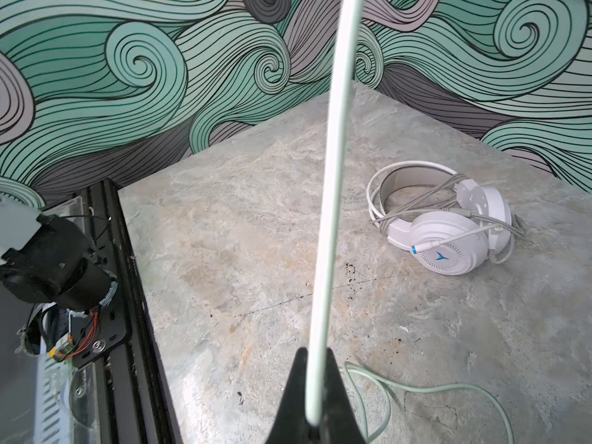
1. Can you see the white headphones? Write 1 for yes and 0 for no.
1
